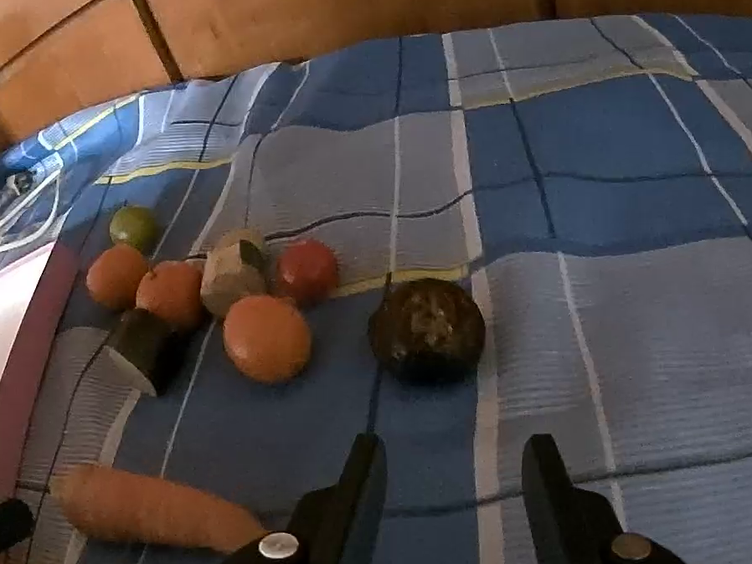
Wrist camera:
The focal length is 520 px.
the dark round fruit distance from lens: 18.1 cm
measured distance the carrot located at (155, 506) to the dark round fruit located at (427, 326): 11.8 cm
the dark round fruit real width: 4.3 cm
